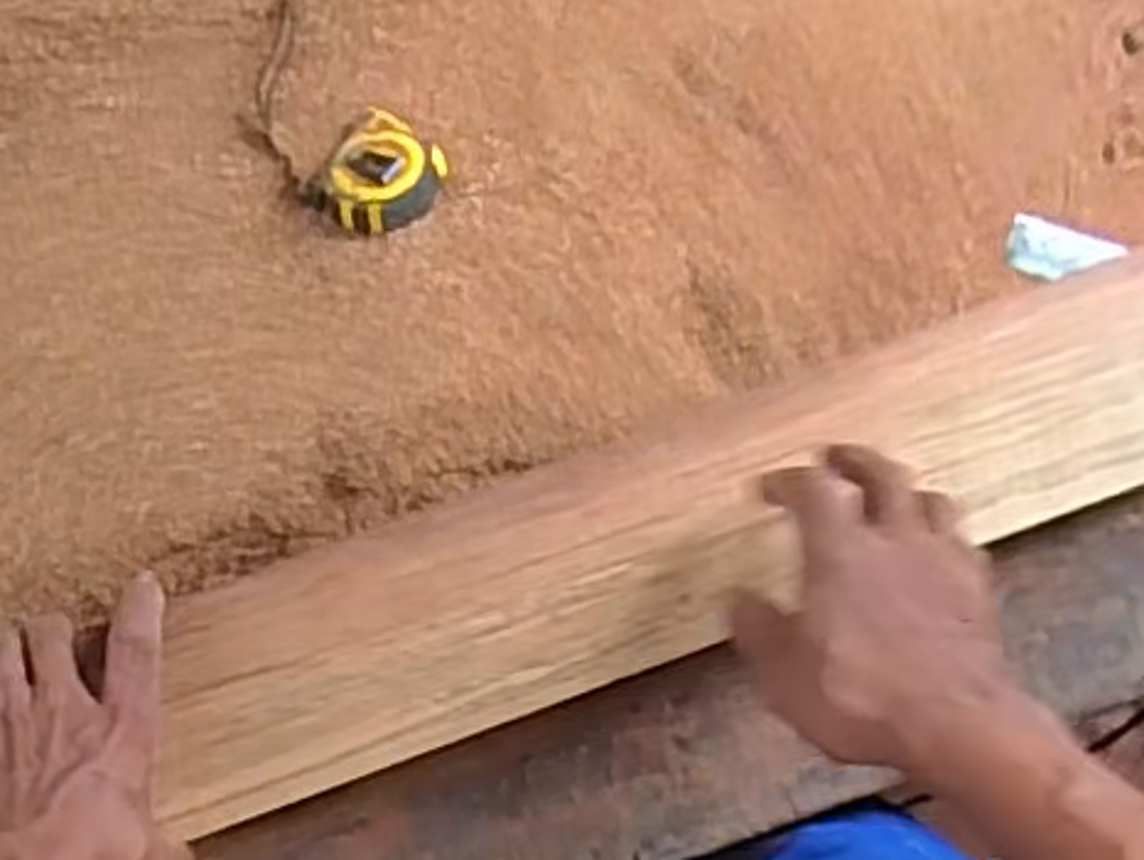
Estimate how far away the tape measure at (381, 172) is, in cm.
81.3
